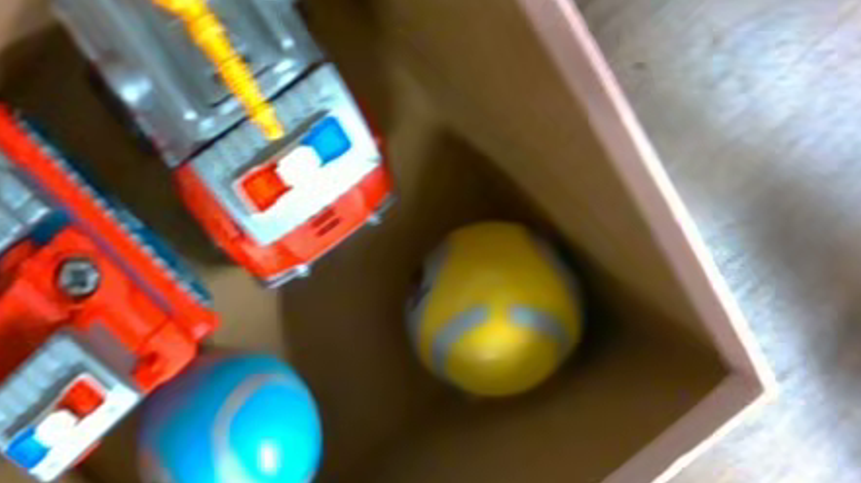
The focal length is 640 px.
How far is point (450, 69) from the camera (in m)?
0.18
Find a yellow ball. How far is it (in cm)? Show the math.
Location: (497, 298)
Endpoints: (434, 371), (554, 251)
Size in pixels = √((554 - 434)² + (371 - 251)²) = 170 px
Actual size ≈ 5.2 cm
Depth = focal length · actual size / size in pixels = 640 · 5.2 / 170 = 19.6 cm
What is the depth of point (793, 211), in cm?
26.4
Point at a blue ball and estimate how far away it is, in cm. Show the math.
Location: (228, 458)
Endpoints: (139, 446), (320, 446)
Size in pixels = 320 - 139 = 181 px
Actual size ≈ 5.7 cm
Depth = focal length · actual size / size in pixels = 640 · 5.7 / 181 = 20.2 cm
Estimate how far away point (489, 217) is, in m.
0.23
